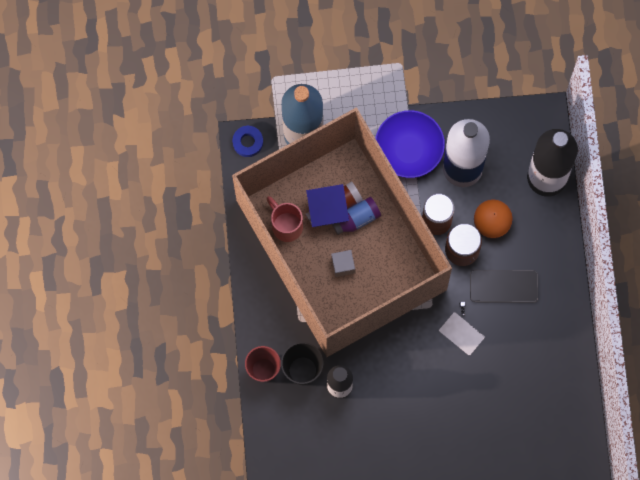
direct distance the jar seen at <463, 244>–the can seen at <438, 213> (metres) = 0.09
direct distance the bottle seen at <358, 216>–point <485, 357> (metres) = 0.41
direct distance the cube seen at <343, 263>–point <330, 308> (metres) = 0.10
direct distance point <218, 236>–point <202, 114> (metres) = 0.33
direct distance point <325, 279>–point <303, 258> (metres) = 0.07
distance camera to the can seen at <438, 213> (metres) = 4.94
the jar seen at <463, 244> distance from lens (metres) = 4.94
